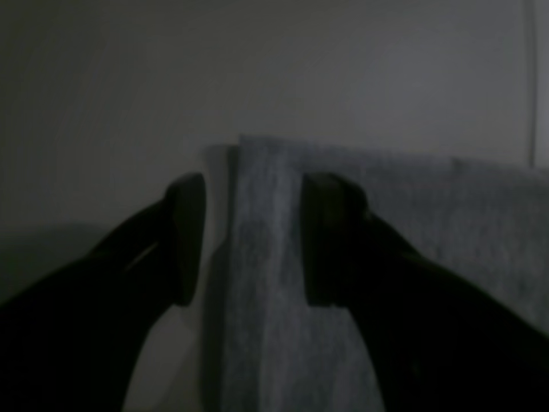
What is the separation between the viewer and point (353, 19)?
160 millimetres

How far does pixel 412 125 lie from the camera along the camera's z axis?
160 millimetres

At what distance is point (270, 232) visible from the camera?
0.492 ft

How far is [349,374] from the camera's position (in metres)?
0.149

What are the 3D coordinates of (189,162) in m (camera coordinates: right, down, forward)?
(-0.041, -0.021, 0.149)

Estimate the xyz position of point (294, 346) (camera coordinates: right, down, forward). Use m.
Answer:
(0.010, 0.067, 0.149)

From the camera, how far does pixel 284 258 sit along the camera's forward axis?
15.0cm

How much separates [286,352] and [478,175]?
13.0cm

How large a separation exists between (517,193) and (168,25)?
0.195 metres

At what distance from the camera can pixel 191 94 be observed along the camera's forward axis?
0.496ft

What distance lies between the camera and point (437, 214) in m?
0.159

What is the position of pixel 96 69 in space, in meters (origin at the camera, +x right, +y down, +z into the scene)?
(-0.087, -0.066, 0.148)

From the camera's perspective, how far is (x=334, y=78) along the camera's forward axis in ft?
0.517

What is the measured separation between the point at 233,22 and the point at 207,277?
12.7 centimetres

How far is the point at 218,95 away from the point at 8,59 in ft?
0.338

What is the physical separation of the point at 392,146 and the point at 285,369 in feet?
0.397

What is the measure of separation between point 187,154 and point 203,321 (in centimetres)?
8.0

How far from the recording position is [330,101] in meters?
0.157
